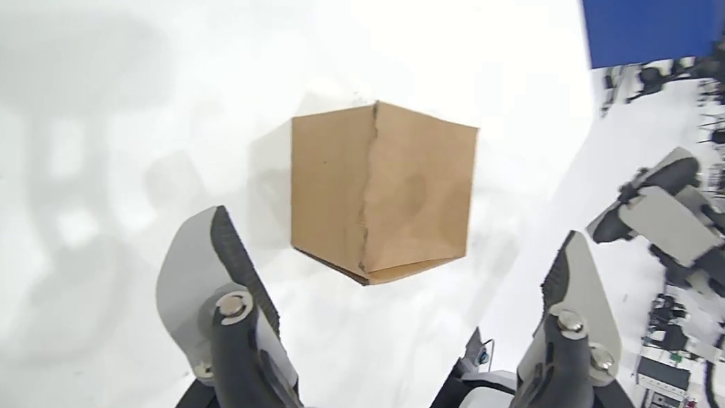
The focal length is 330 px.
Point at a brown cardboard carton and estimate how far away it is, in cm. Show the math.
Pixel: (383, 177)
Endpoints: (384, 103), (384, 282)
Size in pixels = 282 - 103 = 179 px
True size ≈ 8.4 cm
Depth = focal length · true size / size in pixels = 330 · 8.4 / 179 = 15.5 cm
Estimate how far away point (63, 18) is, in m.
0.12
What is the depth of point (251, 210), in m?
0.19
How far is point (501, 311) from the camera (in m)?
2.04
